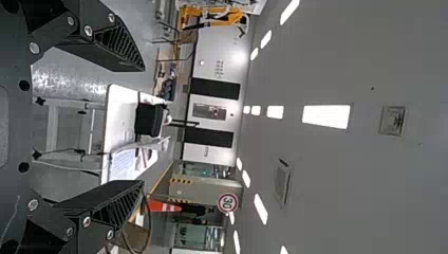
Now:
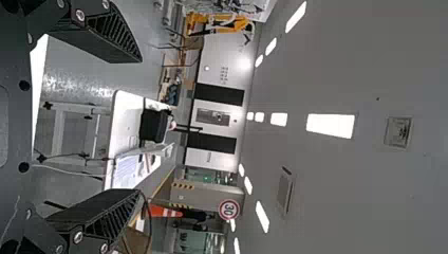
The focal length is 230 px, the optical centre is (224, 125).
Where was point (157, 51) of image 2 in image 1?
[152, 46]
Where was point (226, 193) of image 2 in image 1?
[225, 186]
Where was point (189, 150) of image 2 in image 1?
[186, 145]
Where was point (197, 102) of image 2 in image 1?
[193, 97]
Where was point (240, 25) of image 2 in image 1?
[234, 18]
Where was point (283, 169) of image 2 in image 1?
[280, 161]
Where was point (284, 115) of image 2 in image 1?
[281, 108]
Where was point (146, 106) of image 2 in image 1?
[141, 100]
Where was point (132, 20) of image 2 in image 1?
[127, 16]
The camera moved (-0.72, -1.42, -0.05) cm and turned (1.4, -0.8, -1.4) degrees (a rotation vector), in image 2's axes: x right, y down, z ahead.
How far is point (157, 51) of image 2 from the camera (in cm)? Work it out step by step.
Match in image 1: (152, 46)
Lens distortion: small
With the camera's turn undone = (152, 46) rotated by (-1.4, 0.8, 1.4) degrees = (158, 51)
Parallax in x = 158 - 157 = 1 px, too small to triangulate
Depth by eye: about 405.3 cm
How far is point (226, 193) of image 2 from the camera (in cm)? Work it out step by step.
Match in image 1: (225, 186)
Lens distortion: small
With the camera's turn undone = (225, 186) rotated by (-1.4, 0.8, 1.4) degrees = (227, 192)
Parallax in x = 227 - 226 = 1 px, too small to triangulate
Depth by eye: about 775.5 cm
